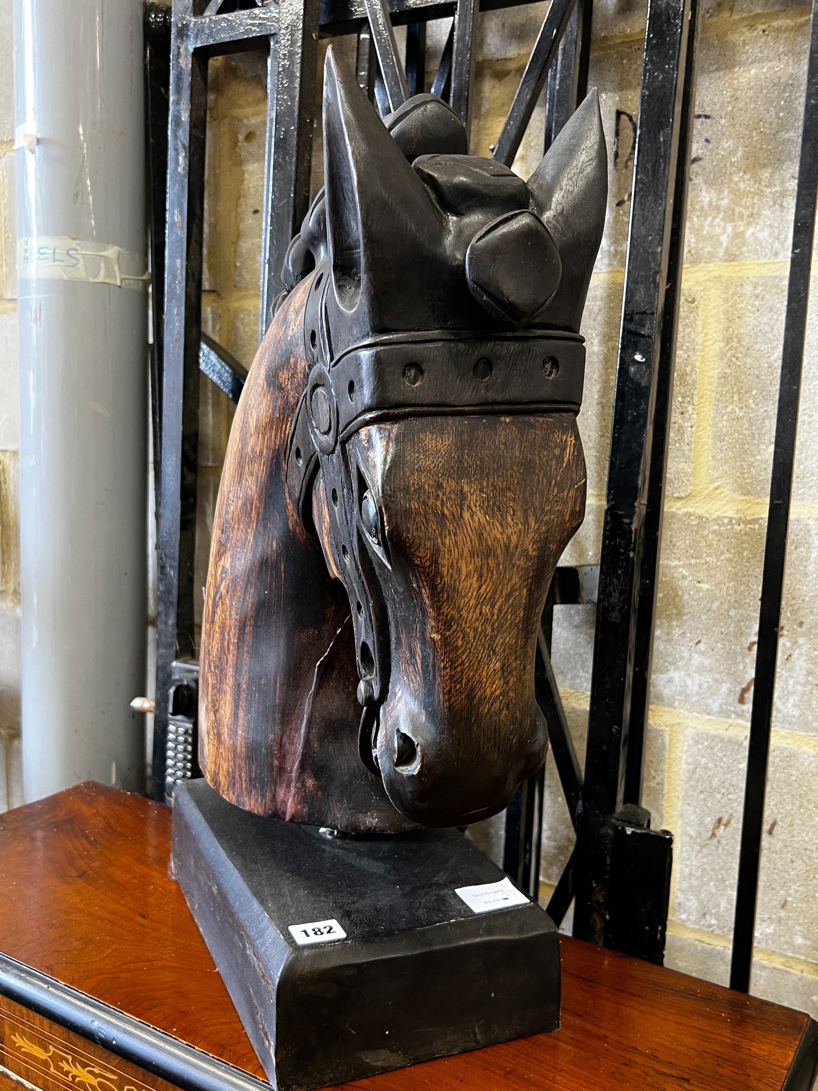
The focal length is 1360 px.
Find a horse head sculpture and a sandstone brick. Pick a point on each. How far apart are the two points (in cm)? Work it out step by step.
Horse head sculpture: at (401, 480), depth ≈ 87.5 cm
Sandstone brick: at (746, 382), depth ≈ 141.0 cm
Difference in the image plane ≈ 37.6 cm
Depth difference = 141.0 - 87.5 = 53.5 cm
Total distance = sqrt(difference in the image plane^2 + depth difference^2) = sqrt(37.6^2 + 53.5^2) = 65.4 cm
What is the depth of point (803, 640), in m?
1.397
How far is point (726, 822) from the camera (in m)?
1.472
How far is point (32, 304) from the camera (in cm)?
167.2
